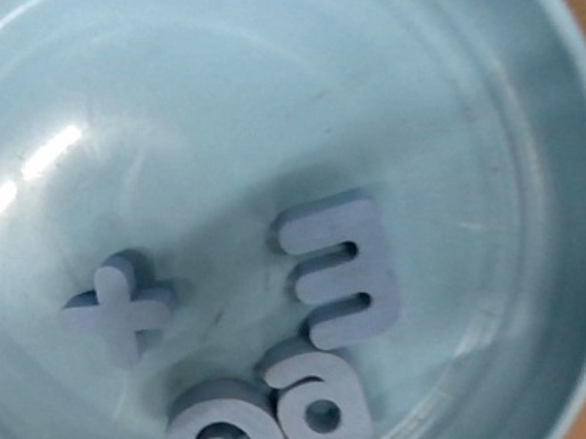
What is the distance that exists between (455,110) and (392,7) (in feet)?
0.087

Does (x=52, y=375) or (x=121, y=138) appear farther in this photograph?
(x=52, y=375)

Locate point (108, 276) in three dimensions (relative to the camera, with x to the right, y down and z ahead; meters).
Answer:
(-0.047, 0.014, 0.160)

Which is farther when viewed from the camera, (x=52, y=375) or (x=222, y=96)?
(x=52, y=375)

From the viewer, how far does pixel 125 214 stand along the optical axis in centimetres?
16.2

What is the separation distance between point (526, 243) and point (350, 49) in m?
0.060

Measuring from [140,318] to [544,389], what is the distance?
0.328 feet

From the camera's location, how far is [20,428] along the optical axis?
0.591ft

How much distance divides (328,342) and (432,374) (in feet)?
0.098

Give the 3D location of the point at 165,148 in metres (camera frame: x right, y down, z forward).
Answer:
(-0.031, -0.017, 0.156)

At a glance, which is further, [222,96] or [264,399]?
[264,399]

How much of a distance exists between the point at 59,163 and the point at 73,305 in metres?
0.037

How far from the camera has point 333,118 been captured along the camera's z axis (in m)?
0.153

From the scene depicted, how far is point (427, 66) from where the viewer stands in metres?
0.146

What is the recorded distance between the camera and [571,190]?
5.61 inches

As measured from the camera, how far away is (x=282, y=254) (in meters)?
0.164

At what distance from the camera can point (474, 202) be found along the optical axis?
0.156 meters

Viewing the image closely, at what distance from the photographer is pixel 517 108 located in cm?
14.3

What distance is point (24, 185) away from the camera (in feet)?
0.525

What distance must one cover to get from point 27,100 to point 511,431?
14.3 centimetres

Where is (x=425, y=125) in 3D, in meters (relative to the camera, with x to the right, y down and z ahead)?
(0.030, -0.021, 0.152)
